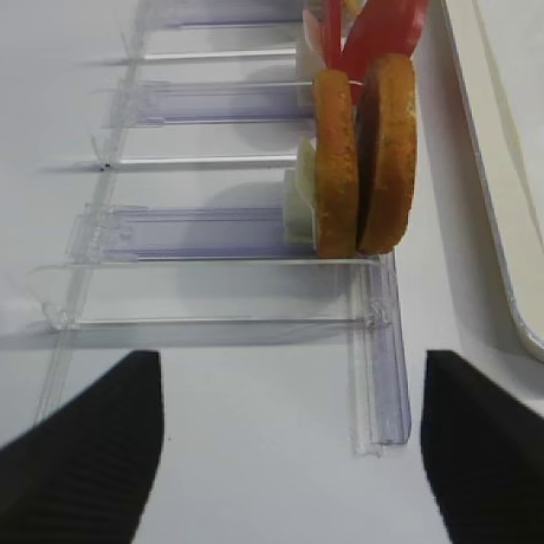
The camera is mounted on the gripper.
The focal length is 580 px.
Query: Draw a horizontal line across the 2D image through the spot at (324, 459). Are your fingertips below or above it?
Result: above
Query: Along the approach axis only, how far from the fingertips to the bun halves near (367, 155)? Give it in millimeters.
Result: 172
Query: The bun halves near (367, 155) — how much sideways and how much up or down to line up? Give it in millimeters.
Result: 37 right, then 14 up
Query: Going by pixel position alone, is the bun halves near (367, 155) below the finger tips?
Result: no
